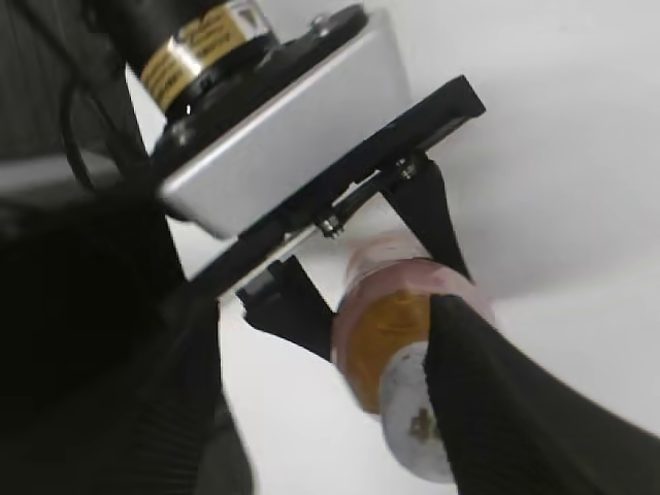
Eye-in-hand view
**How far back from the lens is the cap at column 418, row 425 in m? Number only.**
0.120

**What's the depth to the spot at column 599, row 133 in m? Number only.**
0.327

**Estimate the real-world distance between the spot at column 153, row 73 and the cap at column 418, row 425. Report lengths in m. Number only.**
0.124

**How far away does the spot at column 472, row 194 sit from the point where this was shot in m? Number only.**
0.335

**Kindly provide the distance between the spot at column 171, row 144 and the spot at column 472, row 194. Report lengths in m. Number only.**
0.247

